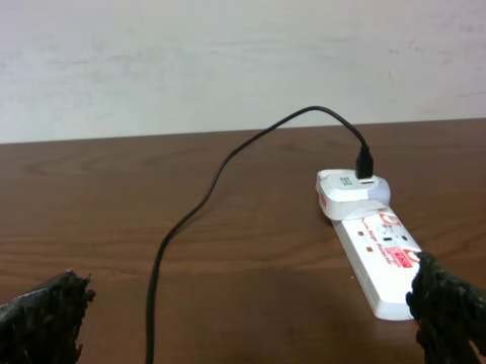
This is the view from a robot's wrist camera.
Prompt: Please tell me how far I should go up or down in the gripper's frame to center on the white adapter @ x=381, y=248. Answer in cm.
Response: down by 11.3cm

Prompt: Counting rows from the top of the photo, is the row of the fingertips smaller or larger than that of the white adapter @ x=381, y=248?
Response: larger

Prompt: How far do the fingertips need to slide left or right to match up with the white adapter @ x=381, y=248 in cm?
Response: right by 13.1cm

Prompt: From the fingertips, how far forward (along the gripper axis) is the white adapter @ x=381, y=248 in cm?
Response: ~18.1cm

